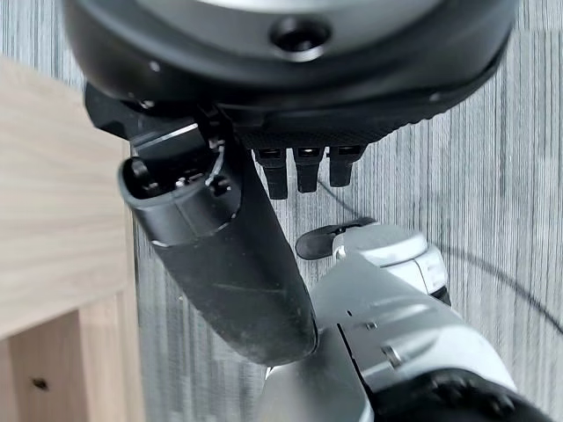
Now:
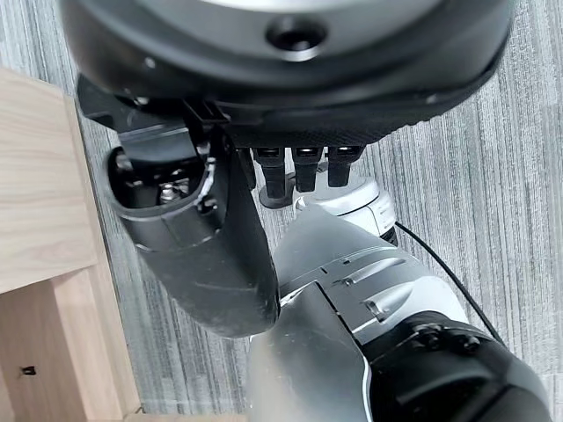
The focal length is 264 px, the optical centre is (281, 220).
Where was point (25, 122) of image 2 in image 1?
[82, 147]
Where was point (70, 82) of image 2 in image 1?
hidden
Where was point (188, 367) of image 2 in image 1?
[199, 404]
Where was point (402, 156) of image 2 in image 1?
[452, 229]
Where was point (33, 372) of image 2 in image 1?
[45, 386]
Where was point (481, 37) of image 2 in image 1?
on the gripper
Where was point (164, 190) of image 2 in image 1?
moved
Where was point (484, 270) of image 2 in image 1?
[521, 357]
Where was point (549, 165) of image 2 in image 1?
out of view
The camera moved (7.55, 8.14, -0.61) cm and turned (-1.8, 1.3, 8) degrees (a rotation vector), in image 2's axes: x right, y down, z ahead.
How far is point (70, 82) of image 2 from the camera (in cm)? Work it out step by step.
Same point in image 1: hidden, so can't triangulate
Depth by eye: about 57.3 cm
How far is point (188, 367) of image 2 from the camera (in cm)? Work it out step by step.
Same point in image 1: (199, 404)
Lens distortion: small
Without the rotation = (199, 404) rotated by (1.8, -1.3, -8) degrees = (220, 403)
Disparity in y = 403 - 367 = 36 px
Pixels from centre = 403 - 220 = 183 px
Depth = (focal length * move down - pixels from centre * move ahead) / disparity = (264 * 8.14 - 183 * (-0.61)) / 36 = (2148.96 - (-111.63)) / 36 = 2260.59 / 36 = 62.8 cm
